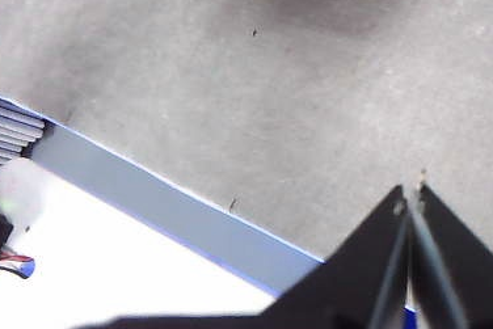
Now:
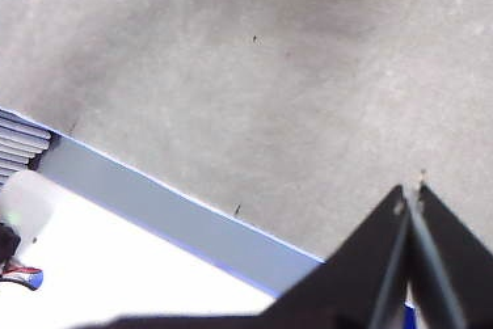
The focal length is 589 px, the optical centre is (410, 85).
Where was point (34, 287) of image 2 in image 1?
[26, 276]
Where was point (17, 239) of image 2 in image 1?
[10, 227]
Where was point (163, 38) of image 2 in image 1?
[162, 30]
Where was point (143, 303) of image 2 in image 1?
[135, 295]
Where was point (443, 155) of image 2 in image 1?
[441, 155]
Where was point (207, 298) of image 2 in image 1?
[200, 291]
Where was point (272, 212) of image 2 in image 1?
[267, 208]
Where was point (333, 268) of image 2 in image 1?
on the gripper
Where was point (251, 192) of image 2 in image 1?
[246, 186]
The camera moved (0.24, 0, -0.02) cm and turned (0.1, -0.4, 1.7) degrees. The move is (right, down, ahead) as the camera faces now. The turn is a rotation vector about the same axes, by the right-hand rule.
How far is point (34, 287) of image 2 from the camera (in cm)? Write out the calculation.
Same point in image 1: (26, 276)
Lens distortion: small
With the camera's turn undone = (26, 276) rotated by (-0.1, 0.4, -1.7) degrees = (37, 287)
Disparity in x = 37 - 34 = 3 px, too small to triangulate
Depth ≈ 54.3 cm
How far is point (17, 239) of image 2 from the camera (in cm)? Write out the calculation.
Same point in image 1: (10, 227)
Lens distortion: small
With the camera's turn undone = (10, 227) rotated by (-0.1, 0.4, -1.7) degrees = (20, 239)
Disparity in x = 20 - 17 = 3 px, too small to triangulate
Depth ≈ 56.9 cm
